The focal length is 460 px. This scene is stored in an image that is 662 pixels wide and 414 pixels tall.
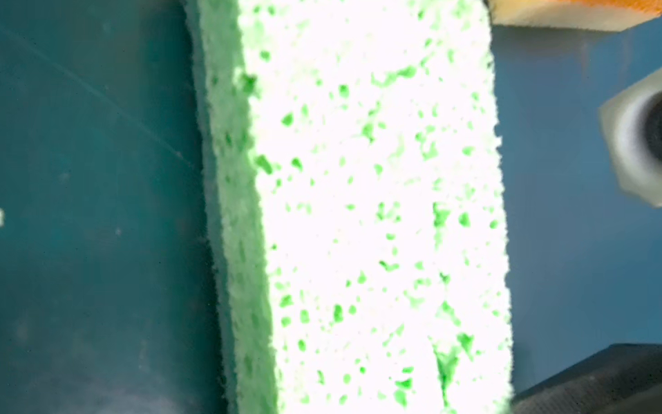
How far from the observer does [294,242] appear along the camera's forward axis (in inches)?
3.17

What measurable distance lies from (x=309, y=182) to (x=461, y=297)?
0.045 m

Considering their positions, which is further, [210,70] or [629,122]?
[629,122]

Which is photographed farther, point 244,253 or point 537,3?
point 537,3

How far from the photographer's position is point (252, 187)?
79 millimetres

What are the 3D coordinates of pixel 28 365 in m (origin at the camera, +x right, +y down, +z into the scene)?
(-0.048, 0.023, 0.064)

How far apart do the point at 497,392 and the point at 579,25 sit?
0.473 ft

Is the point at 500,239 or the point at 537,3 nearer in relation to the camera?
the point at 500,239

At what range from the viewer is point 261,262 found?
7.7 cm

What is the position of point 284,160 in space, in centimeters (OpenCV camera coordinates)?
(-0.8, -0.7, 8.2)

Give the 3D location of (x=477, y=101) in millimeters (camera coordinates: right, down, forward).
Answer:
(31, -20, 119)

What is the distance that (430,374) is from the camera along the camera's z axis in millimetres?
98

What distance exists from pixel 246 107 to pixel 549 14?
0.437ft

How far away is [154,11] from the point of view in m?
0.089

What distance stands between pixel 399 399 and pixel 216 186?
5.4 centimetres

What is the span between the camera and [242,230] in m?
0.081

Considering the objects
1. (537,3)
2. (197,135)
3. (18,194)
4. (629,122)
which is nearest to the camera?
(18,194)

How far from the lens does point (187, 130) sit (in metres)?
0.091

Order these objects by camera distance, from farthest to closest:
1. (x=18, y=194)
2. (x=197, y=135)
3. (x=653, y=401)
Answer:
(x=653, y=401), (x=197, y=135), (x=18, y=194)

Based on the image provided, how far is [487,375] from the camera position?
0.360ft

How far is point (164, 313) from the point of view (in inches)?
3.21

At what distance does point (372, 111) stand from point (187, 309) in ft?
0.164

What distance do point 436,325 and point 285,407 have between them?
40 mm
